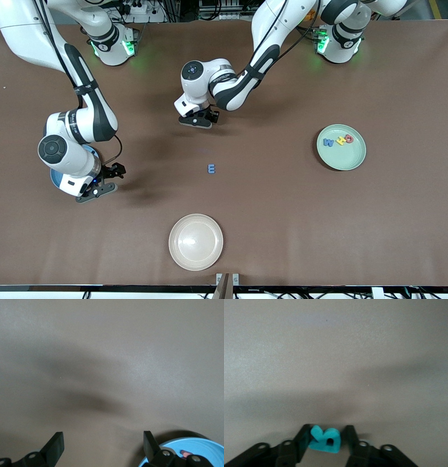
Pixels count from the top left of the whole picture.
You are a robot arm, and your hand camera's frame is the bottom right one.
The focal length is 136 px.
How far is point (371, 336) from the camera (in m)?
0.138
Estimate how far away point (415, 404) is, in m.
0.145
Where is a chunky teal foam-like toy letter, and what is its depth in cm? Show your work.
Pixel: (325, 440)
Endpoints: (313, 437), (341, 442)
Apparent size = √((341 - 313)² + (442 - 437)²) = 28 px
Physical size ≈ 3.0 cm
Depth = focal length × physical size / apparent size = 136 × 3.0 / 28 = 14.6 cm
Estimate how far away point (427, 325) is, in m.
0.136
